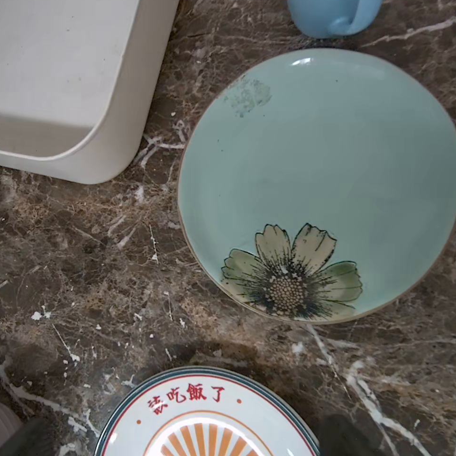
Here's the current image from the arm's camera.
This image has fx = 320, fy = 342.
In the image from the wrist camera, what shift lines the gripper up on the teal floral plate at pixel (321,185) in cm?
right: 10.7, up: 2.0

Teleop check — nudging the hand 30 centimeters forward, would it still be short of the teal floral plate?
nope

